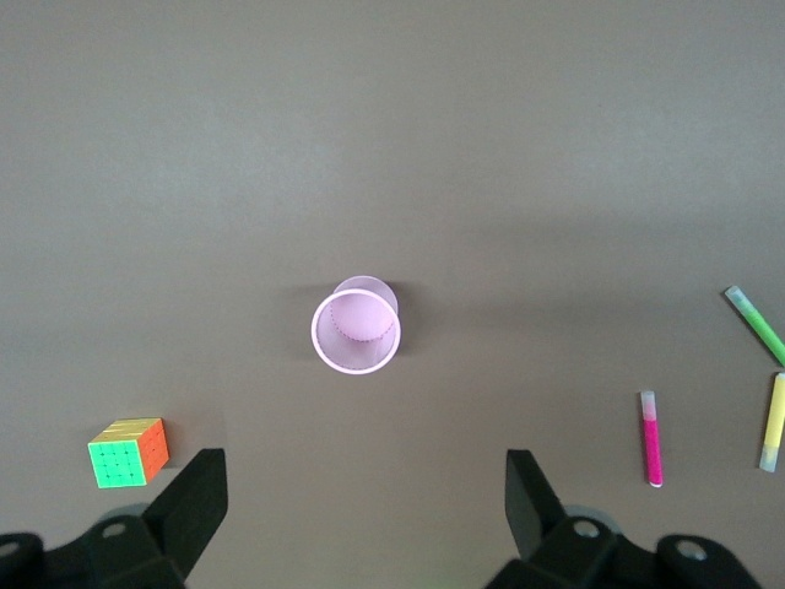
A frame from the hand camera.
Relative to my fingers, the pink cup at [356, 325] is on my left.
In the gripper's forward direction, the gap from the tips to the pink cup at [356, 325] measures 412 millimetres.
